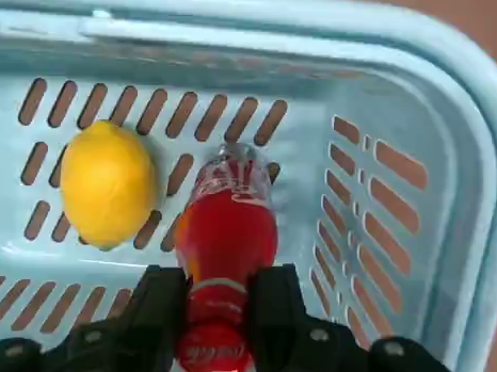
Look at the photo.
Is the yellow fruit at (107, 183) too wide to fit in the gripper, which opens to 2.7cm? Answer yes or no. Yes
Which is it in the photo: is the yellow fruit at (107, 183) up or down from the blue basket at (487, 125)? down
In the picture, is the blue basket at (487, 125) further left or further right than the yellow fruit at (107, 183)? right
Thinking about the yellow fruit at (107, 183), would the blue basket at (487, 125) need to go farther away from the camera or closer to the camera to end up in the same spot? farther
